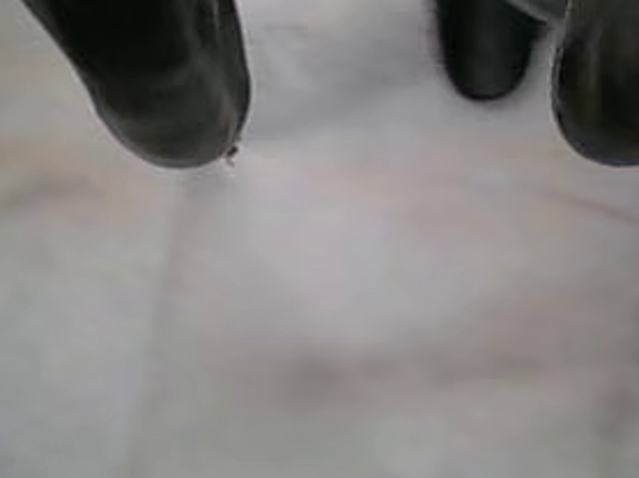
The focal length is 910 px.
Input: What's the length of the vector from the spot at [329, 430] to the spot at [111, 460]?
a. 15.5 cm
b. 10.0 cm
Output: a.
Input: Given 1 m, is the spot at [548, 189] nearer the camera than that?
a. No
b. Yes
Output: b.
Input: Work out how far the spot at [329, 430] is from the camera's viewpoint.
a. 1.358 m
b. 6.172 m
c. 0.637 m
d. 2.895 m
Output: c.
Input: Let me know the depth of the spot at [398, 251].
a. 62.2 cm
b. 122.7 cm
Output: a.
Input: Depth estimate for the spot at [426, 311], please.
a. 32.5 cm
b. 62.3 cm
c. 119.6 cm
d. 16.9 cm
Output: b.
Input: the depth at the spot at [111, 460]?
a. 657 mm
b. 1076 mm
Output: a.
